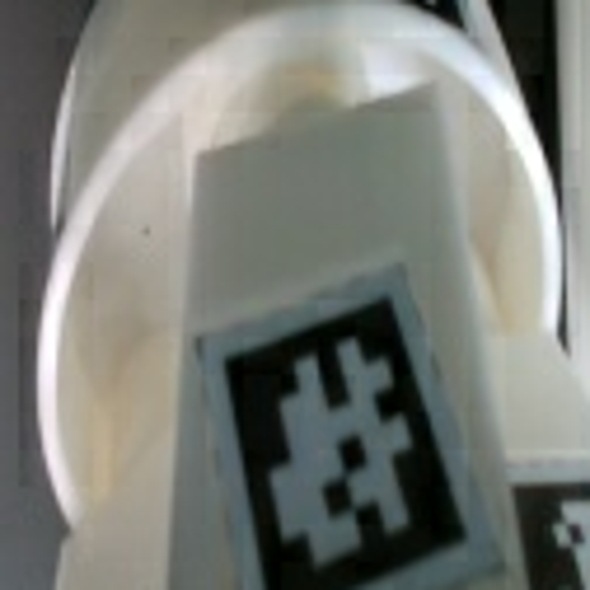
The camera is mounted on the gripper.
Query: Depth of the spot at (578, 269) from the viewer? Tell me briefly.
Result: Estimated at 16.9 centimeters.
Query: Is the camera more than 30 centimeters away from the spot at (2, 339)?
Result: no
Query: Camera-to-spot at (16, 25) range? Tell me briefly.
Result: Close to 13.7 centimeters.
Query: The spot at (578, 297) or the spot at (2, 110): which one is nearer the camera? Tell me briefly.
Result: The nearer one is the spot at (2, 110).
